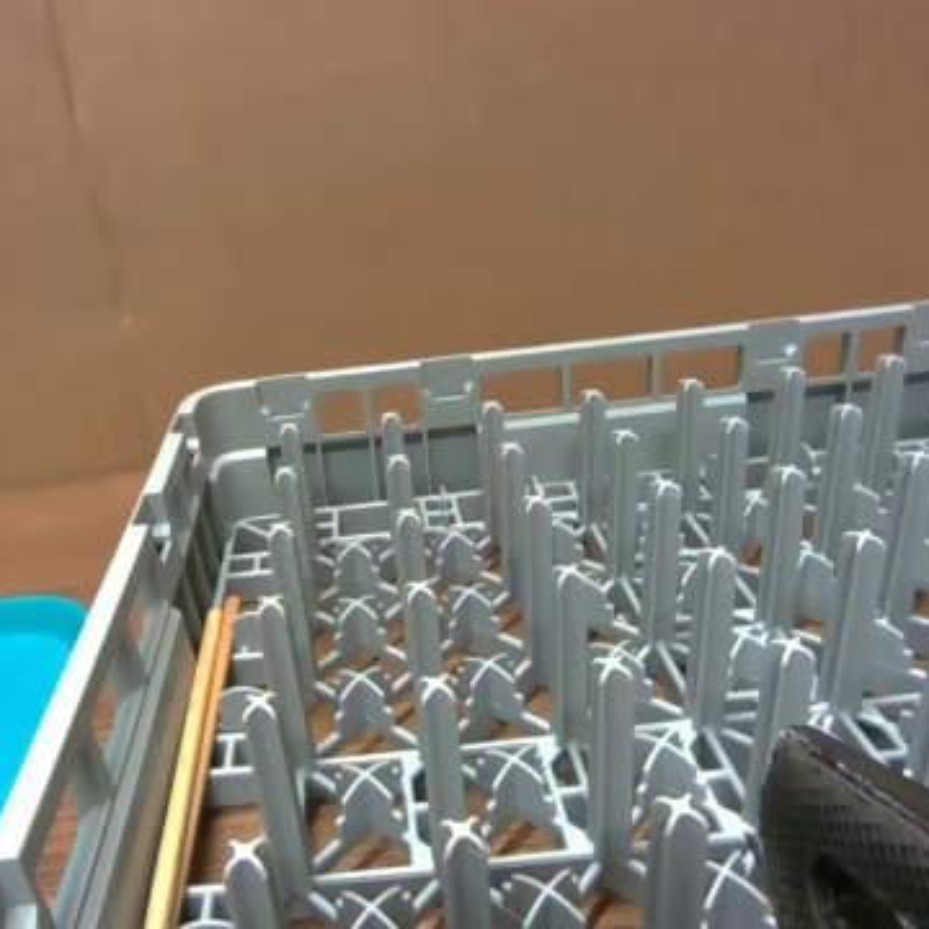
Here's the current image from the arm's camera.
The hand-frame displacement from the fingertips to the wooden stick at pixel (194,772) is 2.5 inches to the left, 6.6 inches down and 6.5 inches forward.
